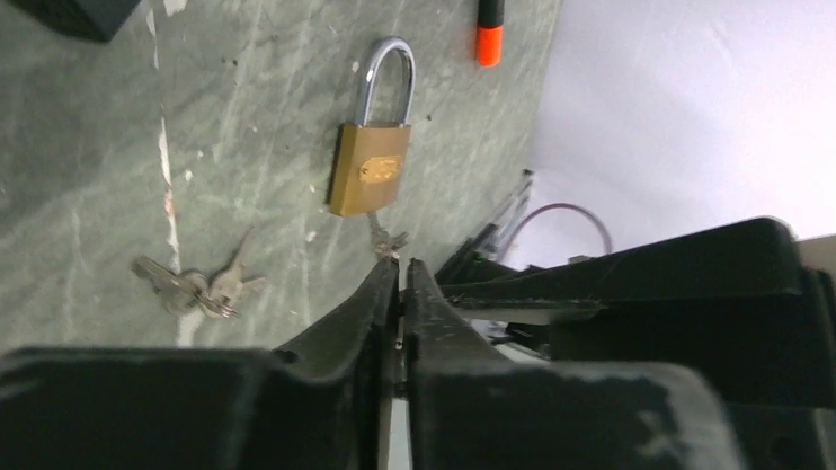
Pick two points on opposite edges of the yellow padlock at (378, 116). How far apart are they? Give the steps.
Real span ~ 10.0 cm
Endpoints: (361, 213), (393, 36)
Apparent span = sqrt((393 - 361)**2 + (213 - 36)**2) = 180 px
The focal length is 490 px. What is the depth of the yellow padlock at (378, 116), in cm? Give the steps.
Depth = focal length * real span / apparent span = 490 * 10.0 / 180 = 27.2 cm
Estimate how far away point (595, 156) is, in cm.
74.7
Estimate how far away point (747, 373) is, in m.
0.14
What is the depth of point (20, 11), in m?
0.12
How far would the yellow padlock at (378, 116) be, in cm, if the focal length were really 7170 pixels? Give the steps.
Depth = focal length * real span / apparent span = 7170 * 10.0 / 180 = 398.3 cm
